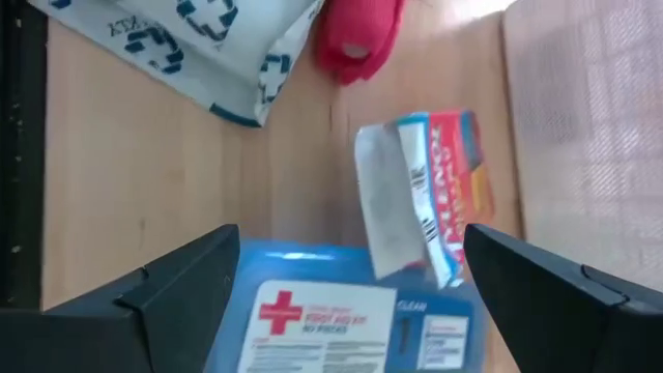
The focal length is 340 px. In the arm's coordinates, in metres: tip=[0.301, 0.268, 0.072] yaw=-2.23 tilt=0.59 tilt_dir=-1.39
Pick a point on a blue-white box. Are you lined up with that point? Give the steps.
Blue-white box: pixel (332, 321)
Spot straight below the gripper: (287, 230)
Error right in the image: about 0.008 m
Error up in the image: about -0.038 m
Image right, in the arm's axes = (cos(yaw), sin(yaw)) = (cos(-2.23), sin(-2.23)) = (-0.612, -0.790)
Image up, in the arm's axes = (-sin(yaw), cos(yaw)) = (0.790, -0.612)
Move = error right * image right + error up * image up = 0.008 * (-0.612, -0.790) + (-0.038) * (0.790, -0.612) = (-0.035, 0.017) m
Goal = tip + move = (0.301, 0.268) + (-0.035, 0.017) = (0.266, 0.285) m
Distance to move = sqrt((-0.035)^2 + 0.017^2) = 0.039 m
Lined up (within 0.02 m)? 0.039 >= 0.02, so no
